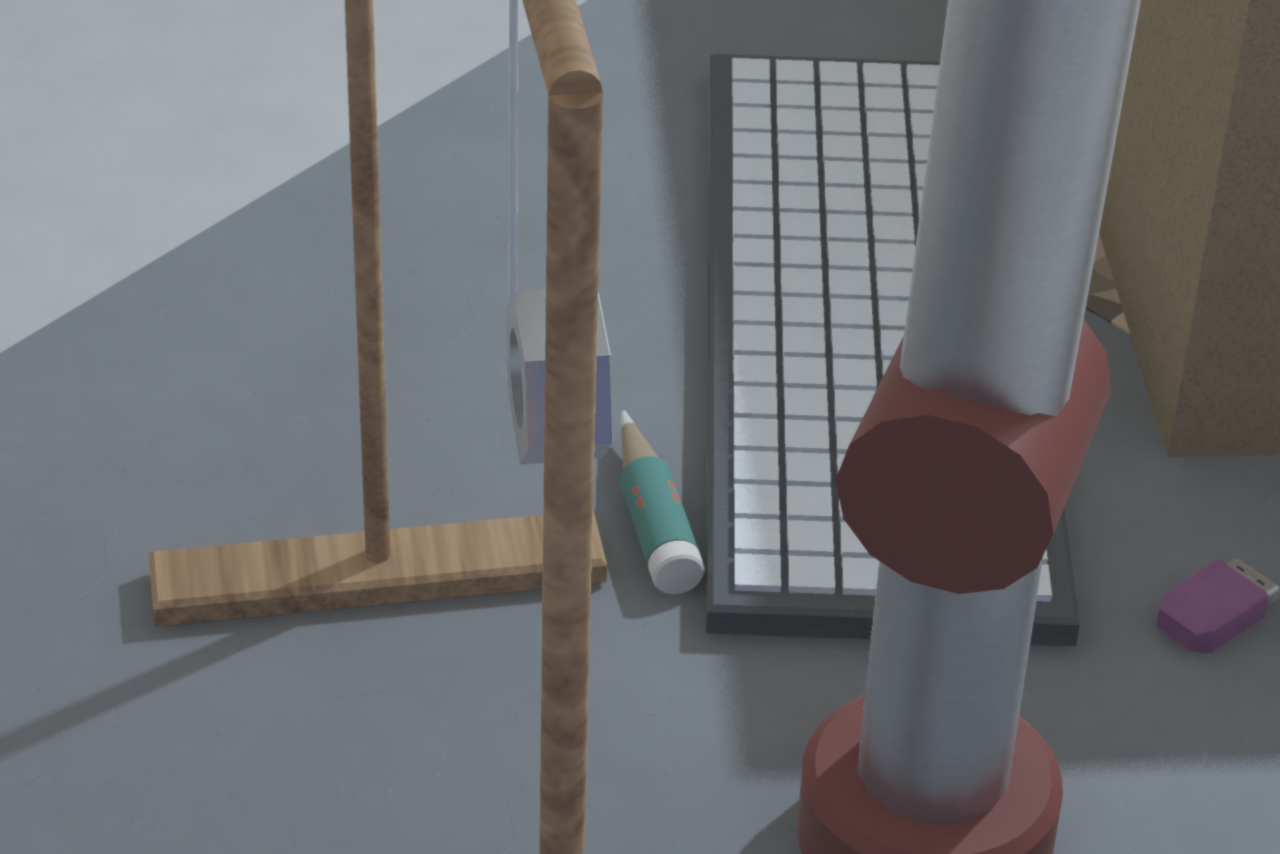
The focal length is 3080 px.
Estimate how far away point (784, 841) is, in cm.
100.7
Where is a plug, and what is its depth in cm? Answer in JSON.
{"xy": [1215, 605], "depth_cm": 108.2}
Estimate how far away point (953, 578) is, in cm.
88.7
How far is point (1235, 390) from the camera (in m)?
1.146
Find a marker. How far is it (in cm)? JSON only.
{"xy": [658, 514], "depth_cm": 110.2}
